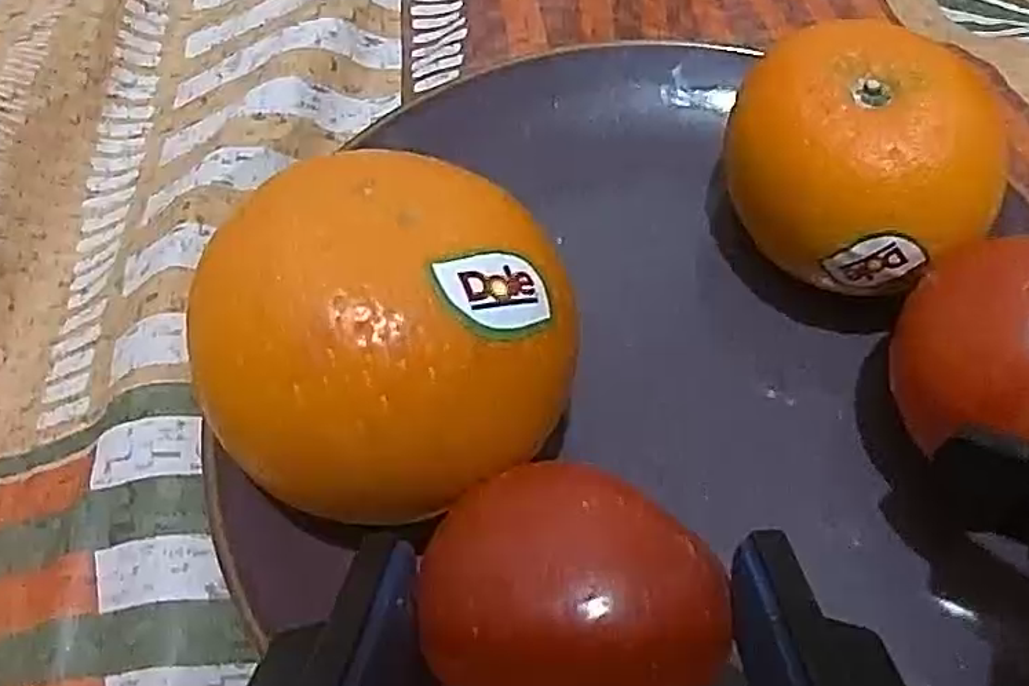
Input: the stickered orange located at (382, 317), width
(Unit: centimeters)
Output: 6 centimeters
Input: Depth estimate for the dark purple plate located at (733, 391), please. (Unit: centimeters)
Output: 17 centimeters
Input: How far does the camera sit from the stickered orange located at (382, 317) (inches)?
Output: 5 inches
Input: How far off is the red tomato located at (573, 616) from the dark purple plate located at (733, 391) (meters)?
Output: 0.08 meters
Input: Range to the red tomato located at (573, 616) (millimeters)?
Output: 106 millimeters
